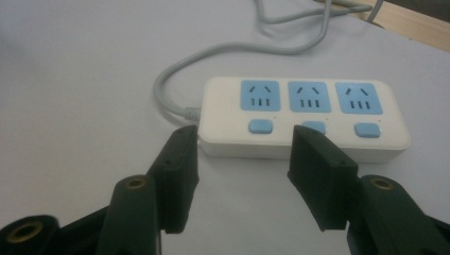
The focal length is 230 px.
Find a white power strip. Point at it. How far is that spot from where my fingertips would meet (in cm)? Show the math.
Where the fingertips would meet: pixel (242, 140), depth ≈ 11.2 cm
White power strip: pixel (254, 108), depth ≈ 19.6 cm
Forward = object depth − fingertip depth = 19.6 − 11.2 = 8.4 cm
Right of the fingertips ≈ 1.6 cm
Down from the fingertips ≈ -2.2 cm
Straight-line distance = √(forward² + right² + down²) = √(8.4² + 1.6² + (-2.2)²) = 8.8 cm
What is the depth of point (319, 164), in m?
0.08
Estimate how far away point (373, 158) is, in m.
0.19
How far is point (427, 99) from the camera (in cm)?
23.2
